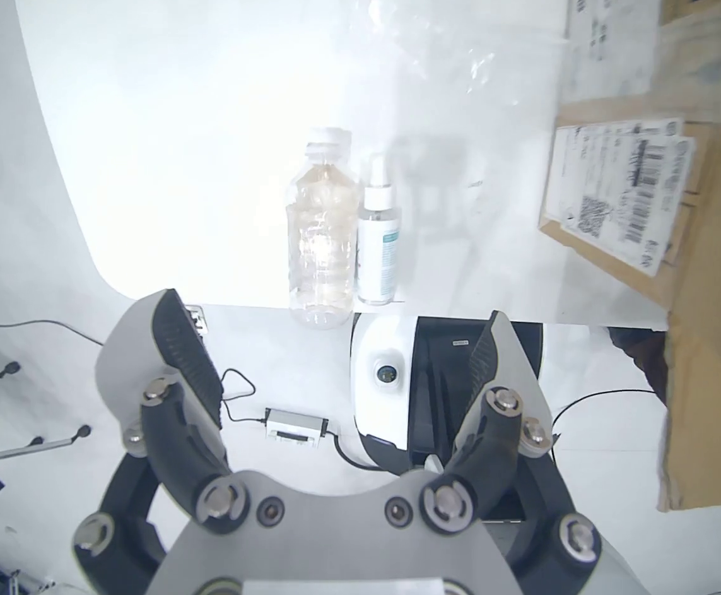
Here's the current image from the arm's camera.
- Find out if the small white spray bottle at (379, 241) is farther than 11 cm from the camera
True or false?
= True
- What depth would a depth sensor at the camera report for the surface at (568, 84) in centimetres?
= 24.2
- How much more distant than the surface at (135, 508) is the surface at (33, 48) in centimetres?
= 16.2
